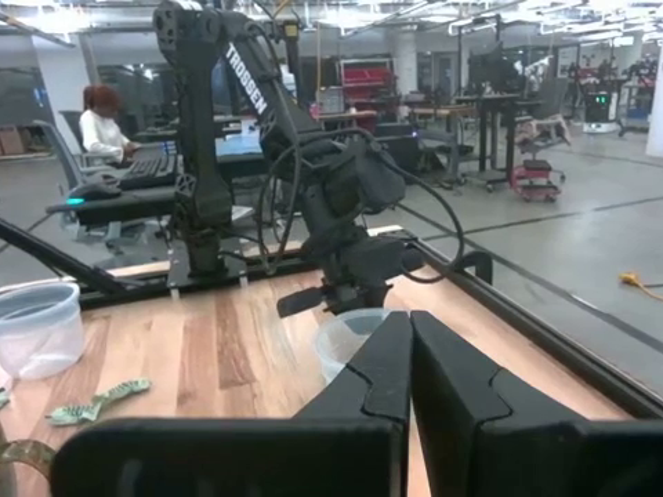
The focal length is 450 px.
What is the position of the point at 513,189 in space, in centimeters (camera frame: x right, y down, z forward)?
(190.6, -61.5, 455.9)

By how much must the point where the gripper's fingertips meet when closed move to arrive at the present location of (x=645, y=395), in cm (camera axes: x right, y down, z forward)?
(27.0, 11.7, 28.0)

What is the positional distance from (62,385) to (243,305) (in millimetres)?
243

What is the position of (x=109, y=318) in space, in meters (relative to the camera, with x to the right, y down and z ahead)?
(-0.325, 0.103, 0.685)

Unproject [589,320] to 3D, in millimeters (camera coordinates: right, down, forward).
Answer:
(1303, 367, 2159)

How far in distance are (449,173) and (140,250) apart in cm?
334.7

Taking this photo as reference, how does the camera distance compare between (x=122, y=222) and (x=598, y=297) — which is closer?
(x=122, y=222)

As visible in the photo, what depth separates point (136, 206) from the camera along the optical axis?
3.812 ft

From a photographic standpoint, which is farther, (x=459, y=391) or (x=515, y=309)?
(x=515, y=309)

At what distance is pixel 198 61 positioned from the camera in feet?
1.971

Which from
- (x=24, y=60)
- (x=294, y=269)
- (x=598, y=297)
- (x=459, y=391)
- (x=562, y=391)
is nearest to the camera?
(x=459, y=391)

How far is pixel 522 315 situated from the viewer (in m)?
0.548

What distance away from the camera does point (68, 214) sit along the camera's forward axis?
118.6 cm

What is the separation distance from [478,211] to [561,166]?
5.395 feet

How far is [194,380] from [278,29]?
52.35 inches

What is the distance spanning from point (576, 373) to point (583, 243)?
3.078 meters

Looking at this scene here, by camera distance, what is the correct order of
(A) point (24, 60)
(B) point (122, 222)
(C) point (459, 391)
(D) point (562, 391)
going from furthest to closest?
(A) point (24, 60) → (B) point (122, 222) → (D) point (562, 391) → (C) point (459, 391)

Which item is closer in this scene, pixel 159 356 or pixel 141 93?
pixel 159 356

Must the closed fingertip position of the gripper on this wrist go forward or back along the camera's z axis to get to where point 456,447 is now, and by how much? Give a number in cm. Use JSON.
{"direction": "back", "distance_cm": 4.1}

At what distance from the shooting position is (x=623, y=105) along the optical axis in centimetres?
512.7

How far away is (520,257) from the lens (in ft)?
9.704

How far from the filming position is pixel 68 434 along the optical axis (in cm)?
44.8

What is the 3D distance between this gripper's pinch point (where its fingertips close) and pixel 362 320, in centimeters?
33.9

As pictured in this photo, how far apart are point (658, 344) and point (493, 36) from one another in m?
4.107

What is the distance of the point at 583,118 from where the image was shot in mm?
5153

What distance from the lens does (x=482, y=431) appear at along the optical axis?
0.057 m

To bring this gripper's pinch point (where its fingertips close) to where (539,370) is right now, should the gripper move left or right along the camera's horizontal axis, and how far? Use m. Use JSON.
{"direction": "right", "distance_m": 0.205}
